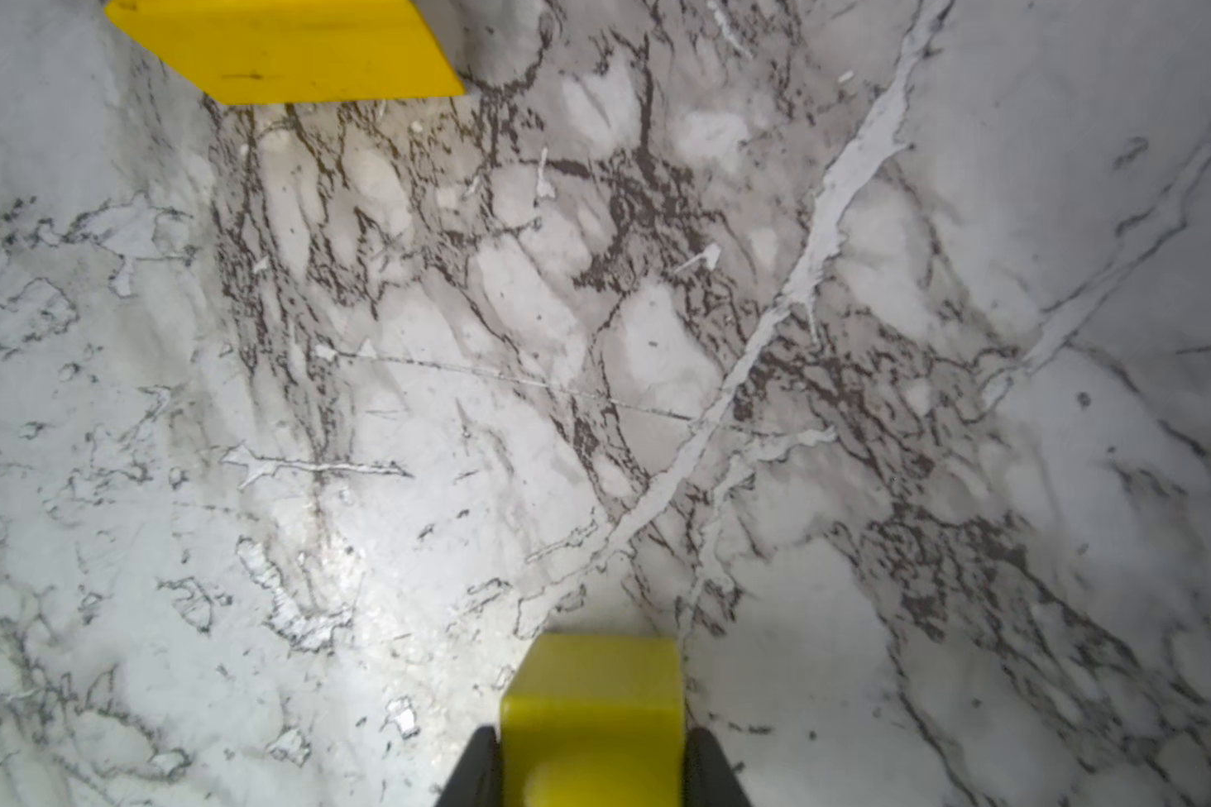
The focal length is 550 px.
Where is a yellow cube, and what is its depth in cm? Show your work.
Pixel: (595, 699)
Edge pixels: (503, 762), (682, 767)
Apparent span = √((682 − 503)² + (767 − 762)²) = 179 px
Physical span ≈ 2.8 cm
Distance = focal length × physical span / apparent span = 550 × 2.8 / 179 = 8.6 cm
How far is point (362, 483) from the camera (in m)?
0.125
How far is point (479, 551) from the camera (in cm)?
12.1
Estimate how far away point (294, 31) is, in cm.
10.1
